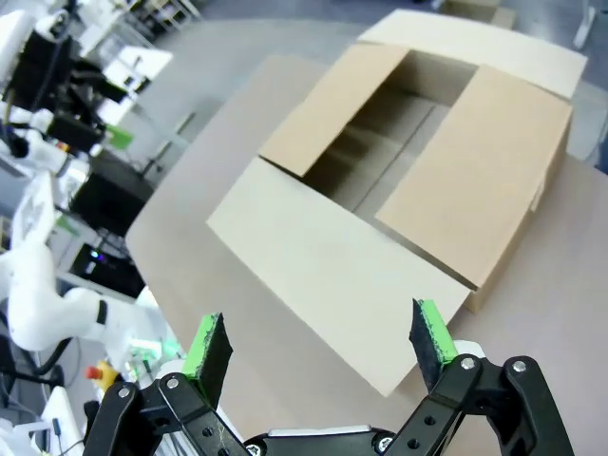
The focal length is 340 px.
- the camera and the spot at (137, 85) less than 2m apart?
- Yes
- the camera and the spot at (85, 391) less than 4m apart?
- Yes
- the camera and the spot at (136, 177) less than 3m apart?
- Yes
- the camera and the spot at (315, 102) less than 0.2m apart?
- No
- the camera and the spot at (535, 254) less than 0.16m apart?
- No
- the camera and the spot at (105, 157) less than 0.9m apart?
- No
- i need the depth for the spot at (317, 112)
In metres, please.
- 0.45m
